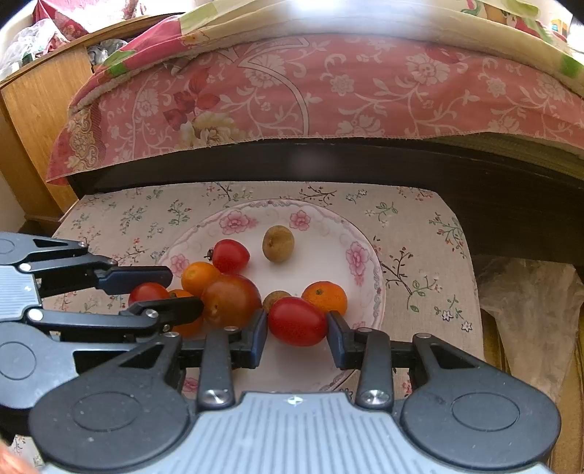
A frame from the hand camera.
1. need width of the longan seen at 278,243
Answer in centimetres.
2.6 centimetres
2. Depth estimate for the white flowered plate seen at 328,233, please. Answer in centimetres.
22.0 centimetres
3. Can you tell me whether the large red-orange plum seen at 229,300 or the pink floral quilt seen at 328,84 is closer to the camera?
the large red-orange plum
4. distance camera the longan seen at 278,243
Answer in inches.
8.5 inches
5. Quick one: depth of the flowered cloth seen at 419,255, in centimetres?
21.9 centimetres
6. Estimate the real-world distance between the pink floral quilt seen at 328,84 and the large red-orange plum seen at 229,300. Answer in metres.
0.219 metres
